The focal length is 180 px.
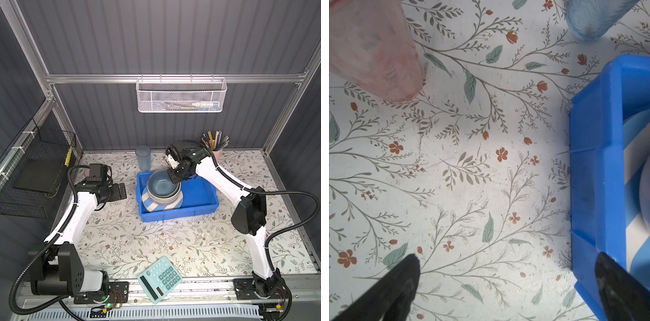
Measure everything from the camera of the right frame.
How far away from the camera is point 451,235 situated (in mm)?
227

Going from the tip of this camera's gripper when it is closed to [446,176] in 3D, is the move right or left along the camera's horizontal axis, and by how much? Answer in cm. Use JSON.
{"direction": "left", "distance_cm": 6.0}

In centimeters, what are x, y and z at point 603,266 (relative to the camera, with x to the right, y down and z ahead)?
(5.5, 4.7, 8.1)

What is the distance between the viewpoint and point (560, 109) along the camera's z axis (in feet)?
0.80

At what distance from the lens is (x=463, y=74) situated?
0.24 m

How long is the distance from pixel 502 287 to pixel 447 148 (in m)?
0.18

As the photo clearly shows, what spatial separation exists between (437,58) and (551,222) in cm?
24.8

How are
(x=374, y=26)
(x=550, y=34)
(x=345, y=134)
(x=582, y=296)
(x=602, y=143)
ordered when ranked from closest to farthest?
1. (x=374, y=26)
2. (x=602, y=143)
3. (x=582, y=296)
4. (x=345, y=134)
5. (x=550, y=34)

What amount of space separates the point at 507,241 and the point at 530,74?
0.21 meters

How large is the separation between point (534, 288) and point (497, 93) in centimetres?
24.5

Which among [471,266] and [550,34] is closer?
[471,266]

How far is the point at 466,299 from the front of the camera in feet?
0.74

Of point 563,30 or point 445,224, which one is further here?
point 563,30

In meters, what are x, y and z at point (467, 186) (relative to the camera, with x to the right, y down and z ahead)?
(-0.026, 0.030, 0.231)

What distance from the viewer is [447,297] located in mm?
223

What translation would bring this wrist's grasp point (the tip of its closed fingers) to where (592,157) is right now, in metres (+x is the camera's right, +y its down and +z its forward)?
(0.102, -0.054, 0.087)

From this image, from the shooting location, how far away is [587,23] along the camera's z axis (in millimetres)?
226

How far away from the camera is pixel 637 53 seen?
0.26 m

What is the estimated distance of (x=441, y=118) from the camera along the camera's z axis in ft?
0.76

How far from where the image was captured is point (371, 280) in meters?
0.22

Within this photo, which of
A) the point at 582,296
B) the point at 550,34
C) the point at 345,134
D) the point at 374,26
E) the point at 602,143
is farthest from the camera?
the point at 550,34

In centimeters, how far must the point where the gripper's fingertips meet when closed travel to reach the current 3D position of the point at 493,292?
16.9

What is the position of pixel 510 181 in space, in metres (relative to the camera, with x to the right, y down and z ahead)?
(0.029, 0.026, 0.235)

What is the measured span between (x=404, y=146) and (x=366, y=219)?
0.09 m

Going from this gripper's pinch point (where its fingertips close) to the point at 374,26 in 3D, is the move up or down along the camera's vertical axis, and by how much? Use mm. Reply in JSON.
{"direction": "up", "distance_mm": 129}

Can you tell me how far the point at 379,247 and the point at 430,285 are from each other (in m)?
0.07

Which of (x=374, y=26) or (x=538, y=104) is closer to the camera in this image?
(x=374, y=26)
